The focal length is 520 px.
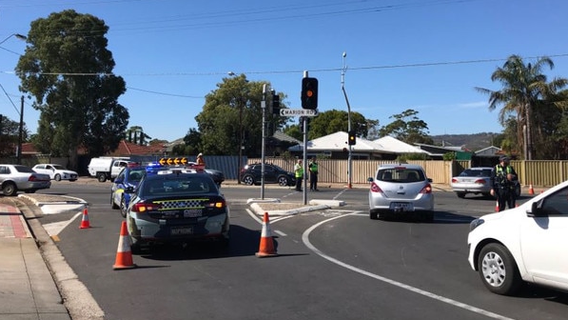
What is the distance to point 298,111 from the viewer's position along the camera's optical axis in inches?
684

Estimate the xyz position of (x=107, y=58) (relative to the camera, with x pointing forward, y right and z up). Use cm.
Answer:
(5175, -1765, 1016)

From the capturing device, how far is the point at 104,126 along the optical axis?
2064 inches

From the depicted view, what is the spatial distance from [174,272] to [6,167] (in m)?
20.3

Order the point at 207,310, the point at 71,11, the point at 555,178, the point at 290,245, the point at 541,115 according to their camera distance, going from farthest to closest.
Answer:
1. the point at 71,11
2. the point at 541,115
3. the point at 555,178
4. the point at 290,245
5. the point at 207,310

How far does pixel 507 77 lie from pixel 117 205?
111 ft

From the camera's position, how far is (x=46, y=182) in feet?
82.7

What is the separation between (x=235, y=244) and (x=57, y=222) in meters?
6.58

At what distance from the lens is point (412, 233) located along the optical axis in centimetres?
1189

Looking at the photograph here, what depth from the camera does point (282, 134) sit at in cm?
6774

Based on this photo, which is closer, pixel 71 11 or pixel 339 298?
pixel 339 298

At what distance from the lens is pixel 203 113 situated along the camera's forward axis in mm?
63201

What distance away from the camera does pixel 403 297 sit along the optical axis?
252 inches

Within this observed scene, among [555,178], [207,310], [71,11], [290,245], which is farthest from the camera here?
[71,11]

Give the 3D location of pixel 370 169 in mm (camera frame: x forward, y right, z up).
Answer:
(39476, 6547, -684)

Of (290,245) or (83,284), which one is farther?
(290,245)

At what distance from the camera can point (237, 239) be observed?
35.8ft

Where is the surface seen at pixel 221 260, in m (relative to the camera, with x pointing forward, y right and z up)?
(8.73, -1.06, -1.69)

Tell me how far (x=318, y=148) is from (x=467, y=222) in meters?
38.8

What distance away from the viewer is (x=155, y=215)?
28.7 feet

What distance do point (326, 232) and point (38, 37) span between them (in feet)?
156

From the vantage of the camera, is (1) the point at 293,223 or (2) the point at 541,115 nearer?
(1) the point at 293,223

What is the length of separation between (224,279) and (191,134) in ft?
169
